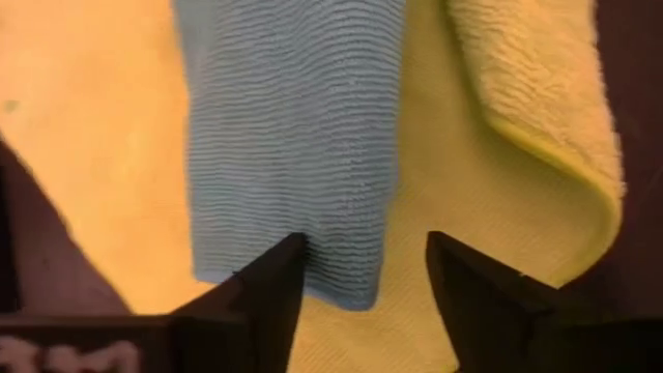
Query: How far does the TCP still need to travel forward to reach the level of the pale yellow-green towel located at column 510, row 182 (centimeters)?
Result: 1.1 centimeters.
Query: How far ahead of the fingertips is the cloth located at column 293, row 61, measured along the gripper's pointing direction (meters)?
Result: 0.017 meters.
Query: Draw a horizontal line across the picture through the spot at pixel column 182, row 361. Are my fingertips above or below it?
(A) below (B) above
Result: B
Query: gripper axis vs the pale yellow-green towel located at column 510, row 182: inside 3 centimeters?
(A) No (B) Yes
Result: A
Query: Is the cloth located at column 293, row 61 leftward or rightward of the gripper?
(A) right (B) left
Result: B
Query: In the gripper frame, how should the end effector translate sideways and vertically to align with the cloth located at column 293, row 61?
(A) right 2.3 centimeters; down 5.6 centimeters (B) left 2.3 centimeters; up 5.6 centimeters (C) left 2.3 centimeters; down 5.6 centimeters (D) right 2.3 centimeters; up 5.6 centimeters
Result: B
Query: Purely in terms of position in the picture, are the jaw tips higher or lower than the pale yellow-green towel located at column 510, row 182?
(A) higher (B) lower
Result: B
